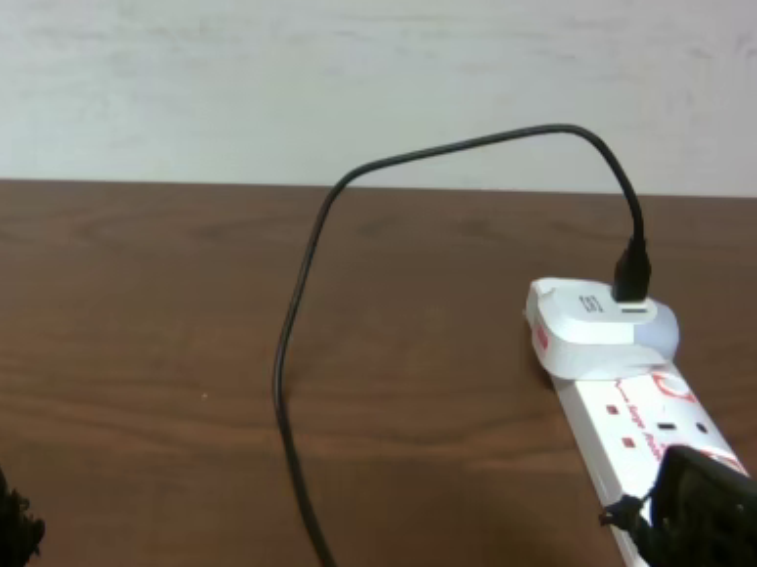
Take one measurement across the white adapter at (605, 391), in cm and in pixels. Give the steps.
Real size ≈ 6.2 cm
Edge pixels: (564, 409), (672, 363)
Size in the image = √((672 − 564)² + (409 − 363)²) = 117 px
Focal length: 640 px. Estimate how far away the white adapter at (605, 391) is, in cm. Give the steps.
Distance from the camera = focal length × real size / size in the image = 640 × 6.2 / 117 = 33.9 cm
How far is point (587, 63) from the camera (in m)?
0.557
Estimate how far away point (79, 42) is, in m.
0.571
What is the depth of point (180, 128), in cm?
60.4
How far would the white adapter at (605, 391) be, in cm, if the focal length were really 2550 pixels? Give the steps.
Distance from the camera = focal length × real size / size in the image = 2550 × 6.2 / 117 = 135.1 cm
